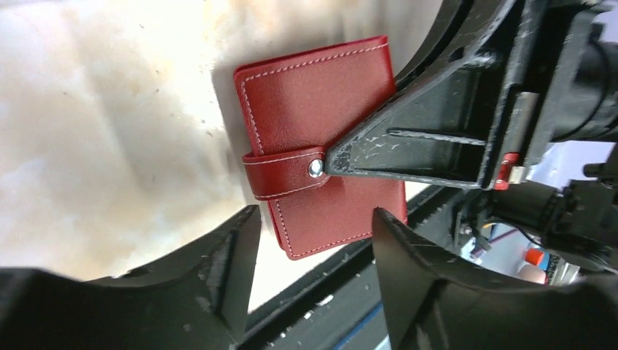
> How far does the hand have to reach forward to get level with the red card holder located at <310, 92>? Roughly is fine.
Approx. 4 centimeters
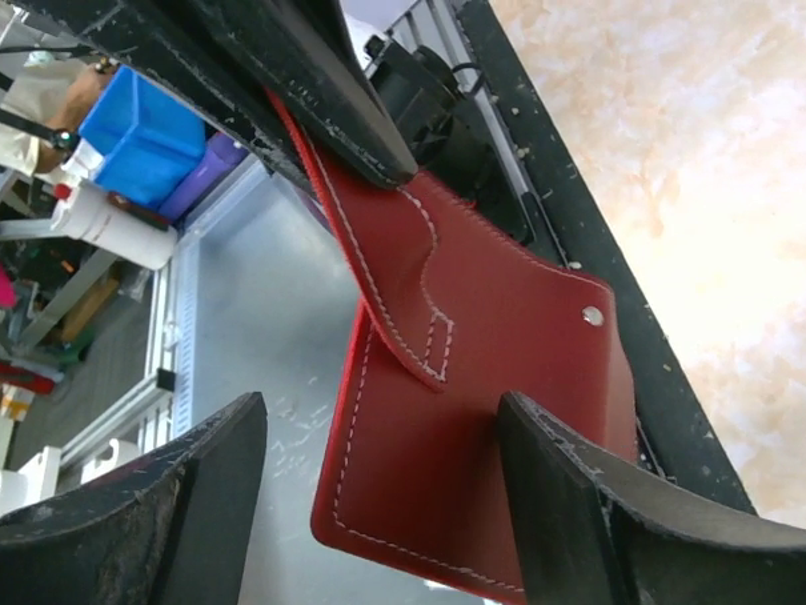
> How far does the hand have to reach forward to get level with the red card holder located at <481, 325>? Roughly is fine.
Approx. 1 centimeter
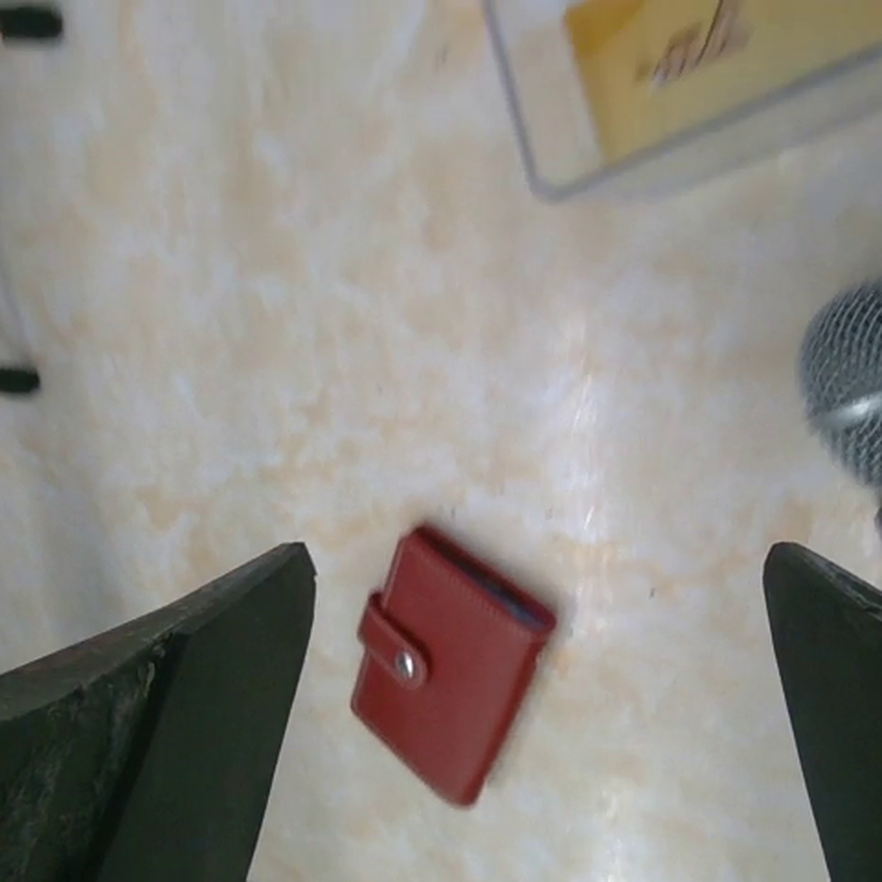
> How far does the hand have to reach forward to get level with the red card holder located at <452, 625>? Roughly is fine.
Approx. 7 centimeters
